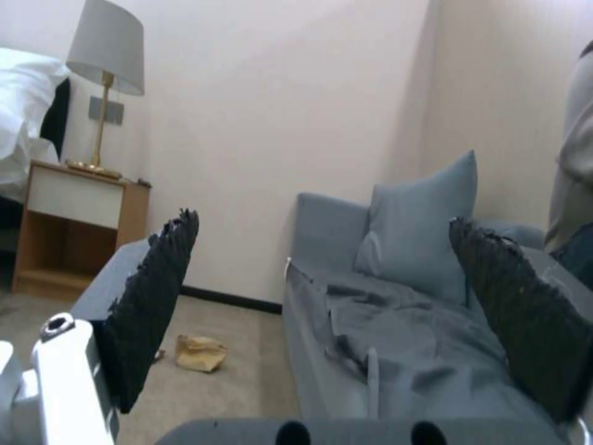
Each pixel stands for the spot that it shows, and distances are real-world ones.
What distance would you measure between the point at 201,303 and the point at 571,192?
1690mm

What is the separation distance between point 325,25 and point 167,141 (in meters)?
1.09

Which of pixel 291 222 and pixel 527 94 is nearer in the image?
pixel 527 94

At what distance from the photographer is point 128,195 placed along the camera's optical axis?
1389 millimetres

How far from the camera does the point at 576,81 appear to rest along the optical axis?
3.220ft

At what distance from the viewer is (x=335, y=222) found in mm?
1727

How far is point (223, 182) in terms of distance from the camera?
180.3cm

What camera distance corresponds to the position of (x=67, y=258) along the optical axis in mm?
1573

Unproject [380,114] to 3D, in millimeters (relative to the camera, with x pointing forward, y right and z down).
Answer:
(1920, 532, -524)

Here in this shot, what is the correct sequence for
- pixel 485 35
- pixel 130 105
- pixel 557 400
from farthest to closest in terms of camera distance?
pixel 130 105
pixel 485 35
pixel 557 400

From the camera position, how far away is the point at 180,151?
5.797 feet

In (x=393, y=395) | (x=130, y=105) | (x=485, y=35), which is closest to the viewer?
(x=393, y=395)

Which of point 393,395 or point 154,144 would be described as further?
point 154,144

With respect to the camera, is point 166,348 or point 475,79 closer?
point 166,348

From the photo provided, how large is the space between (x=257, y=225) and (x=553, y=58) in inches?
57.83

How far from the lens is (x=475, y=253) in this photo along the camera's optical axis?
102 millimetres

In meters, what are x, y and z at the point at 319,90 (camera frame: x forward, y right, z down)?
(1.864, 0.140, -0.620)

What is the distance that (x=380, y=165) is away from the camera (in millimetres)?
1932

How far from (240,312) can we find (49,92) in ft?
4.31

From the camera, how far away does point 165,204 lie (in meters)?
1.75

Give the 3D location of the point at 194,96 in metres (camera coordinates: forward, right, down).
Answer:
(1.773, -0.605, -0.564)

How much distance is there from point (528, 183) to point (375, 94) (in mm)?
994

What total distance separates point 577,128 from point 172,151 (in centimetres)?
181.4
